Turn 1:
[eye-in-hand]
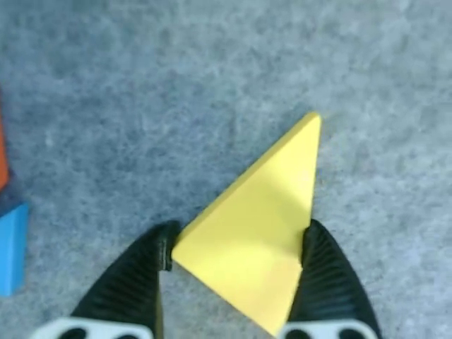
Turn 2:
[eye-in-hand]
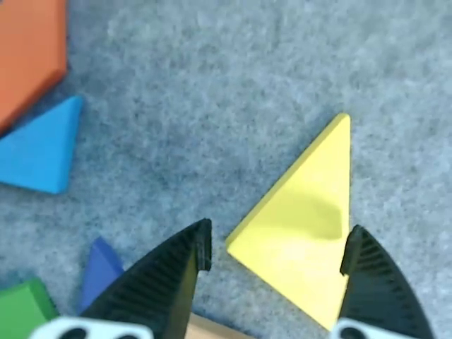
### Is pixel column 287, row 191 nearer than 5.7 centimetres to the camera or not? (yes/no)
no

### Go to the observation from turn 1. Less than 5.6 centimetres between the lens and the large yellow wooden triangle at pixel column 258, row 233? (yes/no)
no

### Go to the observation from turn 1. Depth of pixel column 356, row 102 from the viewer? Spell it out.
eight centimetres

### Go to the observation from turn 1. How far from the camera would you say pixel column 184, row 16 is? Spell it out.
eight centimetres

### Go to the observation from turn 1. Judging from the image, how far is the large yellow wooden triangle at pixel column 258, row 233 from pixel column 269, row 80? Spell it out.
five centimetres

